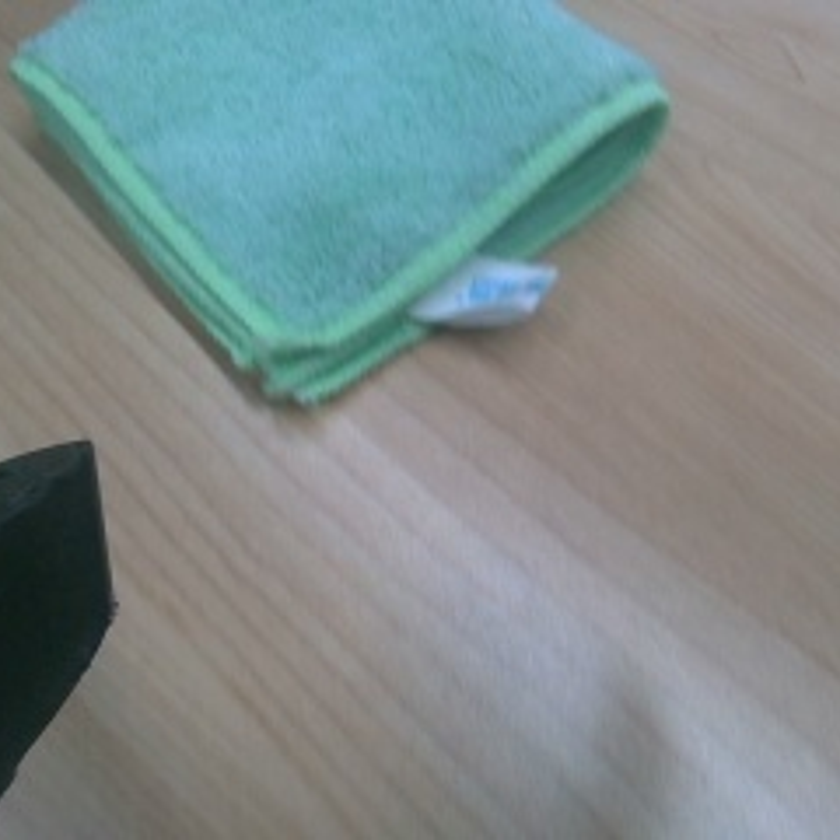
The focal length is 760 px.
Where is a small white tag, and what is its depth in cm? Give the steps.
Position in the image: (484, 295)
Endpoints: (432, 292), (547, 292)
Apparent span = 547 − 432 = 115 px
Real span ≈ 2.6 cm
Depth = focal length × real span ÷ apparent span = 760 × 2.6 ÷ 115 = 17.2 cm
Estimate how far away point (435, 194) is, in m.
0.185
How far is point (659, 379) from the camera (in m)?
0.173
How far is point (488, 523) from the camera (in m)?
0.156
